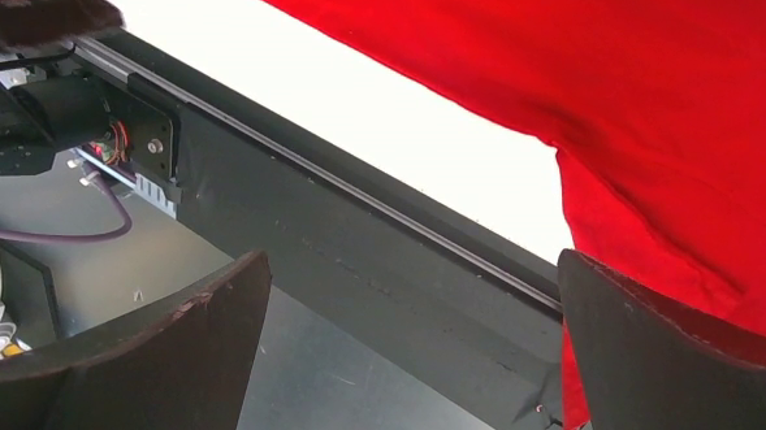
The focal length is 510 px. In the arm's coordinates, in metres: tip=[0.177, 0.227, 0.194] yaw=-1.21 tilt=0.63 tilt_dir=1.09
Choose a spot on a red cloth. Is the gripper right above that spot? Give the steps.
Red cloth: at (640, 25)
Going straight down, the gripper lands at: (549, 115)
Offset right in the picture ≈ 0.041 m
Offset up in the picture ≈ 0.052 m
Picture right, in the arm's axes = (cos(yaw), sin(yaw)) = (cos(-1.21), sin(-1.21)) = (0.353, -0.936)
Picture up, in the arm's axes = (-sin(yaw), cos(yaw)) = (0.936, 0.353)
Move = offset right × picture right + offset up × picture up = 0.041 × (0.353, -0.936) + 0.052 × (0.936, 0.353) = (0.063, -0.020) m
Target = tip + move = (0.177, 0.227) + (0.063, -0.020) = (0.240, 0.207) m
Length of the move = √(0.063² + (-0.020)²) = 0.066 m
Lined up (within 0.02 m)? 0.066 ≥ 0.02, so no
